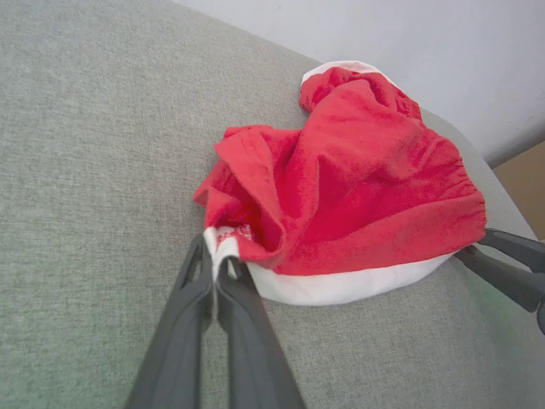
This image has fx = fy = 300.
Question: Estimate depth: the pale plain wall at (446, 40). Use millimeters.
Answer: 596 mm.

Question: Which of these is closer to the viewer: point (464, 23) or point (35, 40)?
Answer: Point (35, 40).

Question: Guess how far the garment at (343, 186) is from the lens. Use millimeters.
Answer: 180 mm.

